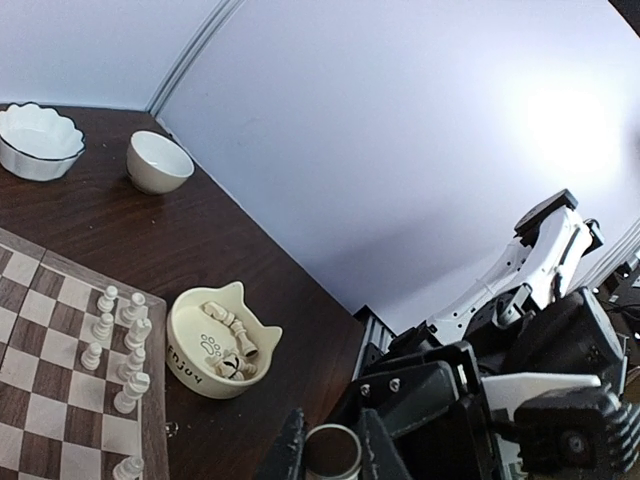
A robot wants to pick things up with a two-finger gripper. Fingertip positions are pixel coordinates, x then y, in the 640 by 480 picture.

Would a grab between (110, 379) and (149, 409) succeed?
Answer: Yes

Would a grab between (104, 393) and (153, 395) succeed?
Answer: Yes

